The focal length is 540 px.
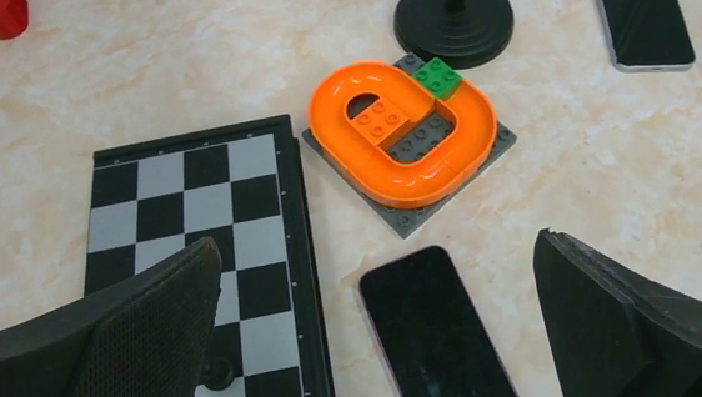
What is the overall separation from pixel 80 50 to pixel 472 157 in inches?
15.78

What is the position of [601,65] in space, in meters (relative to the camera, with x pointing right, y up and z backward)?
(0.225, 0.120, -0.467)

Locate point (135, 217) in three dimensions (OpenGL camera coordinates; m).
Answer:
(-0.158, -0.014, -0.407)

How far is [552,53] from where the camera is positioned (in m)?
0.479

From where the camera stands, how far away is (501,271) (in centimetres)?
39.6

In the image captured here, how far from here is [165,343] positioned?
0.111m

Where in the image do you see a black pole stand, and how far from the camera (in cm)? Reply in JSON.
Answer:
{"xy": [454, 15], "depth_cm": 48.7}

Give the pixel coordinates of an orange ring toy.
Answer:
(401, 134)

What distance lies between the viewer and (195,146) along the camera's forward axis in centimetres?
42.9

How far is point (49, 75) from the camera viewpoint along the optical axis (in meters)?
0.532

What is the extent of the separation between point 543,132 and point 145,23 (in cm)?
40.4

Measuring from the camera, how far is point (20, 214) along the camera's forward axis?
0.465 metres

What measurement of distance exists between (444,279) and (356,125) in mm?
138

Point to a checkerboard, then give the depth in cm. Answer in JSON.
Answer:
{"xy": [254, 241], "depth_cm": 38.7}

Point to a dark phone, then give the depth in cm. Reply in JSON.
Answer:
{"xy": [445, 358], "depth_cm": 36.7}

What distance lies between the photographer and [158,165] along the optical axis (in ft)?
1.396

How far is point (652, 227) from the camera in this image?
39.6 cm

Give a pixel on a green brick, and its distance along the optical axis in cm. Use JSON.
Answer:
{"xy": [439, 78], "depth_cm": 44.4}

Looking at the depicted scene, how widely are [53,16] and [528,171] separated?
50.3 centimetres

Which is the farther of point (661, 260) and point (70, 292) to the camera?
point (70, 292)

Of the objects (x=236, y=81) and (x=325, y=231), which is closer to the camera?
(x=325, y=231)

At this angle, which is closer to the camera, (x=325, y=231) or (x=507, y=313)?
(x=507, y=313)
